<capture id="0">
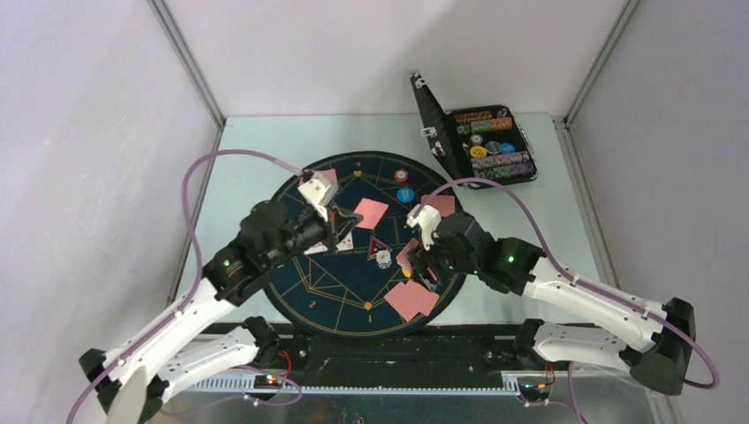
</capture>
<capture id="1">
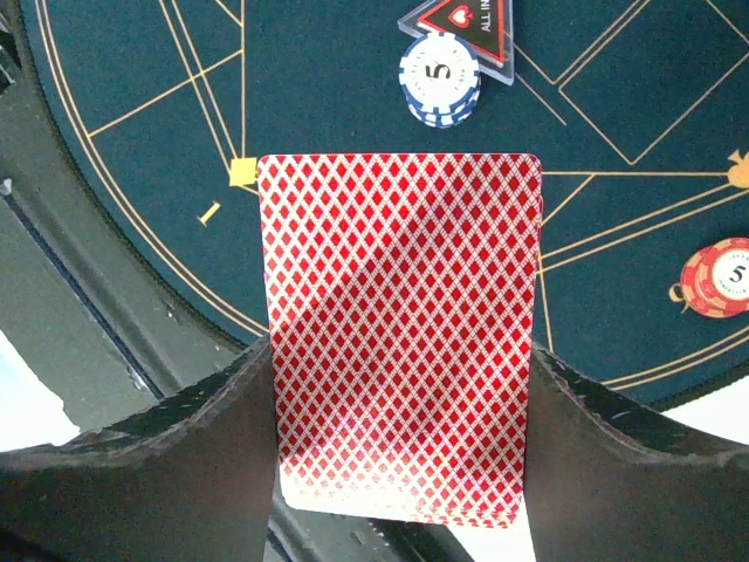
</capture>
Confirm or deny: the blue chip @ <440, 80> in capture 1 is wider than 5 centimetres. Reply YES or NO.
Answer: NO
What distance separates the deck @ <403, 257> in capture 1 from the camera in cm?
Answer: 11.4 centimetres
